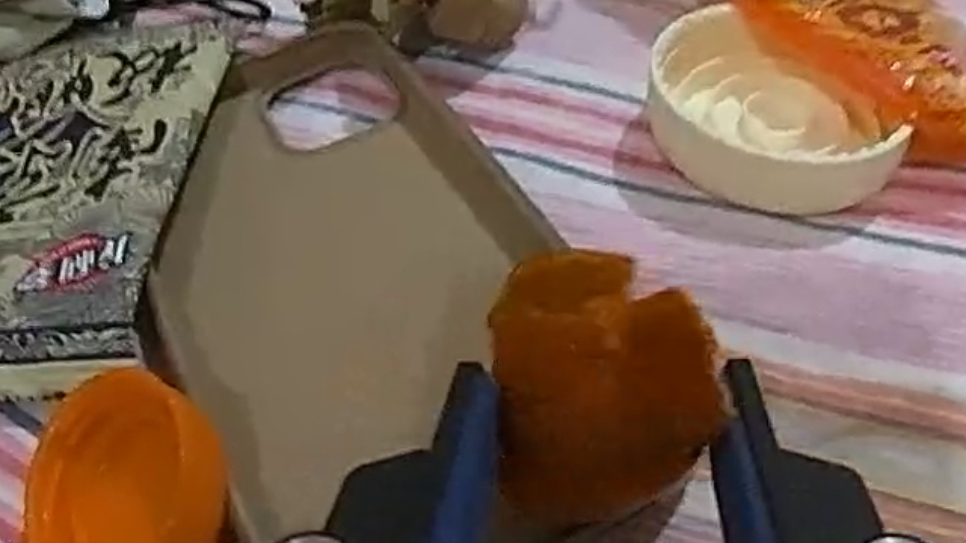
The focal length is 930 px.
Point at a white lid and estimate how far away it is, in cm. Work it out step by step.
Position in the image: (775, 119)
Endpoints: (651, 52), (862, 203)
Size in pixels = √((862 − 651)² + (203 − 52)²) = 259 px
Physical size ≈ 5.8 cm
Distance from the camera = focal length × physical size / size in pixels = 930 × 5.8 / 259 = 20.8 cm
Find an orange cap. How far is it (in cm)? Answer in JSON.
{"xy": [129, 489], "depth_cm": 12.9}
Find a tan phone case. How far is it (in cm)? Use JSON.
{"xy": [325, 270], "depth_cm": 18.0}
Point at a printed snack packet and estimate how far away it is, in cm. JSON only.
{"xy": [38, 195], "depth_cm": 18.0}
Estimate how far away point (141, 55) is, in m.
0.212
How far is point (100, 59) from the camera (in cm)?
21.2
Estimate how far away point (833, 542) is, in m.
0.083
